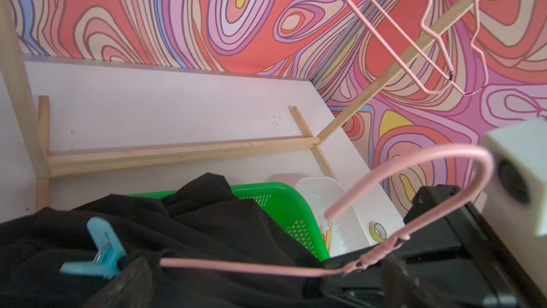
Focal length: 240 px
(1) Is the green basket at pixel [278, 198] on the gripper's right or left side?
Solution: right
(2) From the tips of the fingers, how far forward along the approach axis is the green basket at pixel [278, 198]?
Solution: 289 mm
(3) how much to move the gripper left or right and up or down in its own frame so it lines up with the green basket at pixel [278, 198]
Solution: right: 26 mm, down: 208 mm
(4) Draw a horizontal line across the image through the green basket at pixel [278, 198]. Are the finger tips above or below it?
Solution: below
